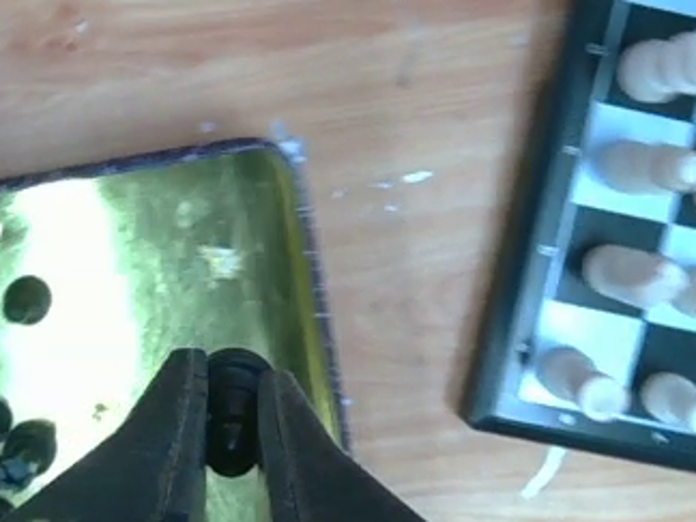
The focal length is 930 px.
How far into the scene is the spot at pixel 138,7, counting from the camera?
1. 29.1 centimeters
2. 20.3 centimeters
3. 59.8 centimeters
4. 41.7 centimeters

1. 29.1 centimeters

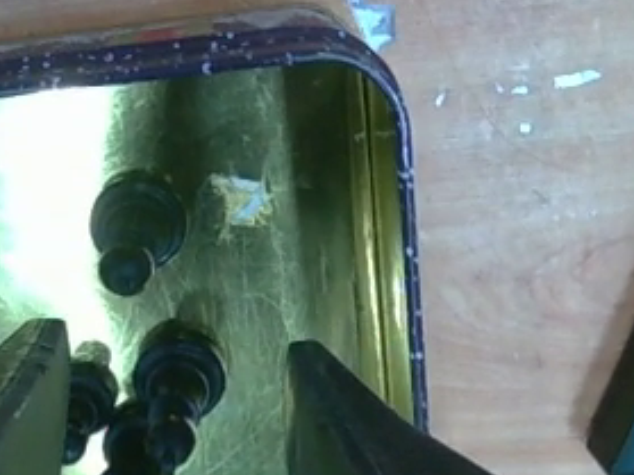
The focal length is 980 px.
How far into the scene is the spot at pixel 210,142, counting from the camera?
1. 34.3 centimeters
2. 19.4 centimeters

2. 19.4 centimeters

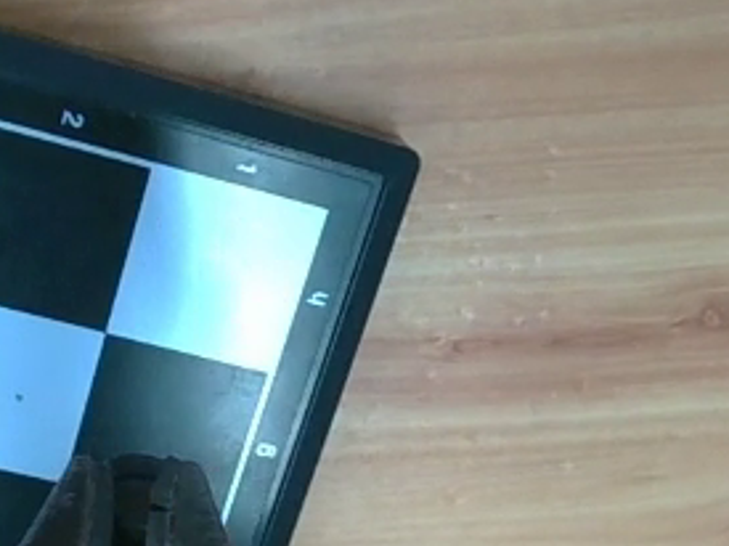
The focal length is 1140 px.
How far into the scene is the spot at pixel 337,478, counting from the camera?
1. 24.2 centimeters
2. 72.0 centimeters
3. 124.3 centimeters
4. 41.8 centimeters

1. 24.2 centimeters

